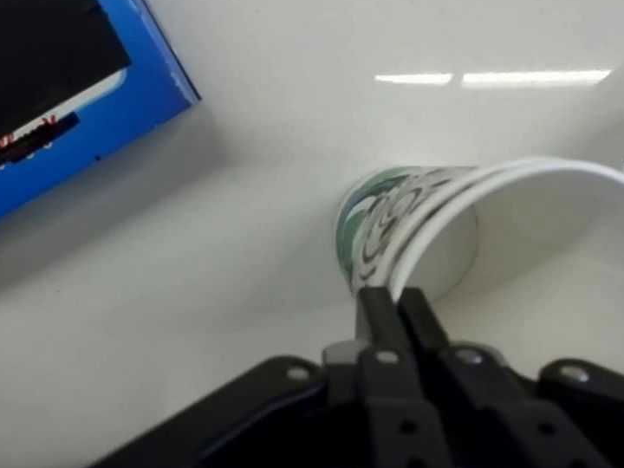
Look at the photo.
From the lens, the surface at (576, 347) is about 20.4 cm away.
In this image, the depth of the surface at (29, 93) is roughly 21.5 cm.
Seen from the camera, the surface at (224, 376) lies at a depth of 29.8 cm.
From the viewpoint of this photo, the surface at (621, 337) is 19.3 cm away.
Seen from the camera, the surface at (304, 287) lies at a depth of 29.1 cm.
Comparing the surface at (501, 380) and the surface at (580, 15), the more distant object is the surface at (580, 15).
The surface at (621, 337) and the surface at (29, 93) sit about 20.6 cm from each other.
